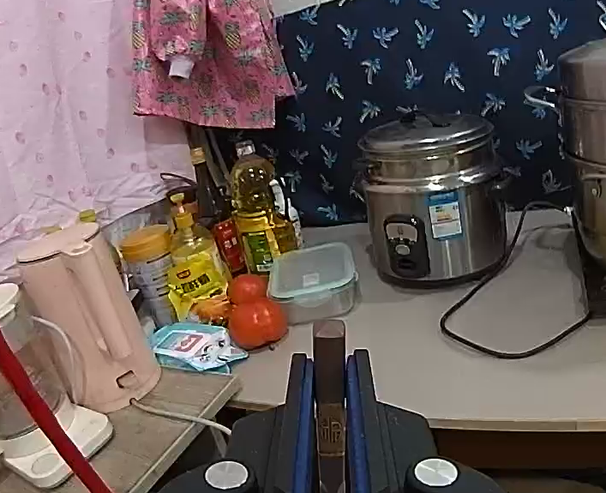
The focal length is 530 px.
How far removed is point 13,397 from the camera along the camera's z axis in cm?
56.9

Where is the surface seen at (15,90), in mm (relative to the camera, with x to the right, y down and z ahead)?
(-517, -274, 816)

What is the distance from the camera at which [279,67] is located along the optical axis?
1.09m

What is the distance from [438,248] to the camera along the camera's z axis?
0.83 m

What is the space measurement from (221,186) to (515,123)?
2.032 ft

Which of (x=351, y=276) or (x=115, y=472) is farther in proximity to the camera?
(x=351, y=276)

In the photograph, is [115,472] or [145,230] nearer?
[115,472]

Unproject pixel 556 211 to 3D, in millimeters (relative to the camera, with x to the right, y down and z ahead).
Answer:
(546, -75, 1051)

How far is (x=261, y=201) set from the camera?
1021 millimetres

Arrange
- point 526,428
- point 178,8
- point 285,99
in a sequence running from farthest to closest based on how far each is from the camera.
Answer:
point 285,99, point 178,8, point 526,428

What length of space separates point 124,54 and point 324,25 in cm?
43.1

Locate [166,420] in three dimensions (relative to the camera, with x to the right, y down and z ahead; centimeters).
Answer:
(-18.0, 22.7, 65.4)

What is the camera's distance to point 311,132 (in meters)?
1.19

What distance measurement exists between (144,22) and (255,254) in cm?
51.9

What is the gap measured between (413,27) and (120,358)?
2.634 ft

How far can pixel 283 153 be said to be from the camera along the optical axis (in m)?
1.26

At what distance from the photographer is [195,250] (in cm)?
92.9

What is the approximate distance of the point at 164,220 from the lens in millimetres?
1150

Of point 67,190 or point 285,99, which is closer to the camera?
point 67,190

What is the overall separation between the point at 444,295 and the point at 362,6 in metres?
0.60

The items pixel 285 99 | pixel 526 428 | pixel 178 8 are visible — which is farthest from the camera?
pixel 285 99

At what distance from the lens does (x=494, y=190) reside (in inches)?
32.67

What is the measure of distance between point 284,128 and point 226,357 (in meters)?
0.62
